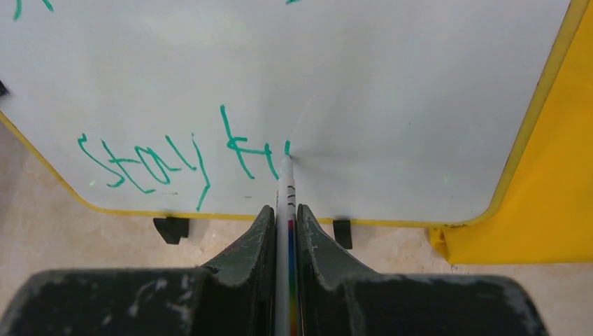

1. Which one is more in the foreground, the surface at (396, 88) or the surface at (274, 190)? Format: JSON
{"estimate": "surface at (396, 88)"}
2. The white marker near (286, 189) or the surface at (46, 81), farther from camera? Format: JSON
{"estimate": "surface at (46, 81)"}
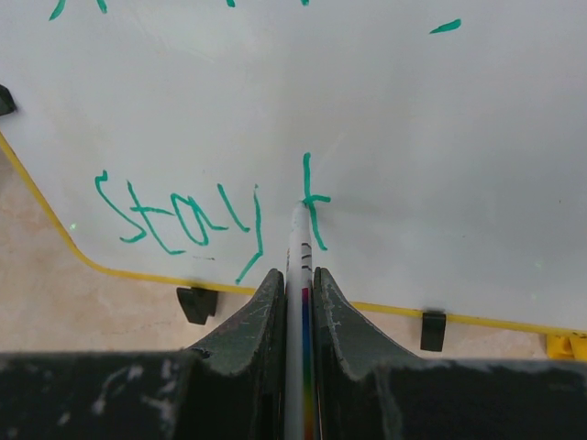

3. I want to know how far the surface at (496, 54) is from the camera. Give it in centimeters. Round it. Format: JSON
{"estimate_cm": 14}
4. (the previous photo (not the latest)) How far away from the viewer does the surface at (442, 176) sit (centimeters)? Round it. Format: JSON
{"estimate_cm": 19}
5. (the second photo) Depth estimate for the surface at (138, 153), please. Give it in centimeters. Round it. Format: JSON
{"estimate_cm": 22}
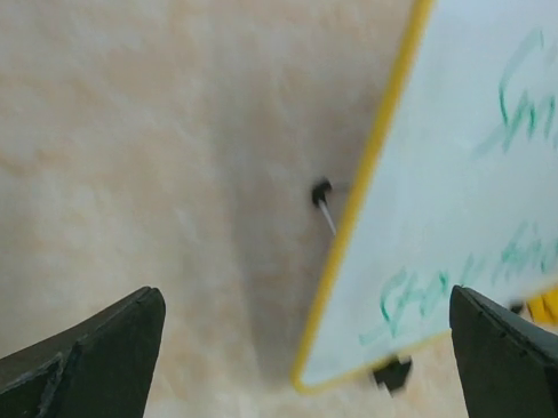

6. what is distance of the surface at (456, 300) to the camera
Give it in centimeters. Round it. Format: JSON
{"estimate_cm": 14}
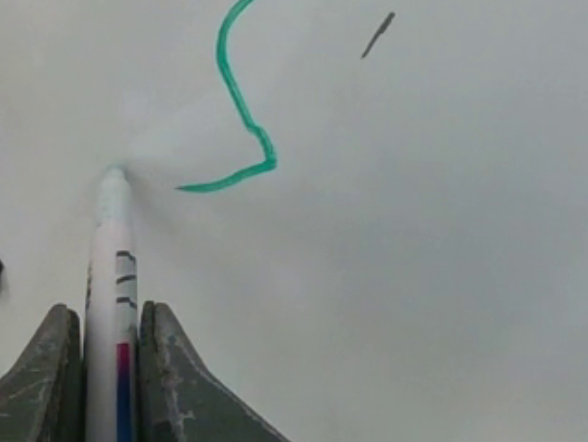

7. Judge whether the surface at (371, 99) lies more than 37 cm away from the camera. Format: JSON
{"estimate": false}
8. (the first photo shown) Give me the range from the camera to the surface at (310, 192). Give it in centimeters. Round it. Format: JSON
{"estimate_cm": 23}
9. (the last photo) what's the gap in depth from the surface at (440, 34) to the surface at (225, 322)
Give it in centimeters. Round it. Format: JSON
{"estimate_cm": 4}
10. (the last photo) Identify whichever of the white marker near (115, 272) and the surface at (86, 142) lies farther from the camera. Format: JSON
{"estimate": "surface at (86, 142)"}
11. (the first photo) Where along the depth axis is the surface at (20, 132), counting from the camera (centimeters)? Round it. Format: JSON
{"estimate_cm": 24}
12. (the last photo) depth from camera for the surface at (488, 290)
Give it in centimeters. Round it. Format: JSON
{"estimate_cm": 21}
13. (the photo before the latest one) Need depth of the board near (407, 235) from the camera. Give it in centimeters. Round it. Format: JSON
{"estimate_cm": 26}
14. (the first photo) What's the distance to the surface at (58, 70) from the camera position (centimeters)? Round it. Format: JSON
{"estimate_cm": 19}
